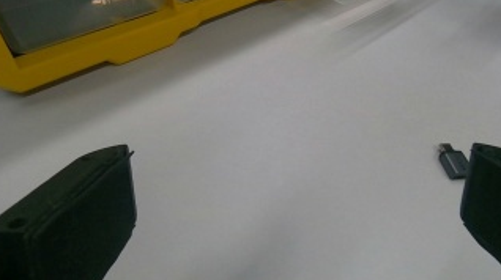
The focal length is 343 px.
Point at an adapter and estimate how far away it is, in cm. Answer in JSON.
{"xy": [453, 160], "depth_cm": 21.1}
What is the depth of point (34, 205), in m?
0.061
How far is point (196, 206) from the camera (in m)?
0.182
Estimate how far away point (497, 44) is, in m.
0.329
